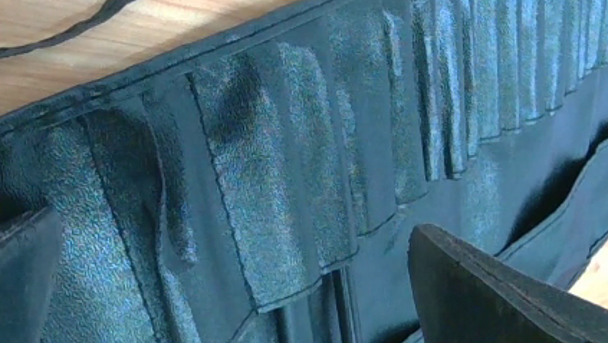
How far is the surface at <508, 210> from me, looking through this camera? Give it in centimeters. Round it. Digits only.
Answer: 31
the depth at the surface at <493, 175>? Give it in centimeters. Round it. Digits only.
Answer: 29
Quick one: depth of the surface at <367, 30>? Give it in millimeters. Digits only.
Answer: 200
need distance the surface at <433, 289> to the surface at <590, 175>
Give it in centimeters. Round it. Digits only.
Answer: 26
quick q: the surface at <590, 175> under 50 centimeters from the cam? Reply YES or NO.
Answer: YES
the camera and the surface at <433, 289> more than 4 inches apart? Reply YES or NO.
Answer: YES
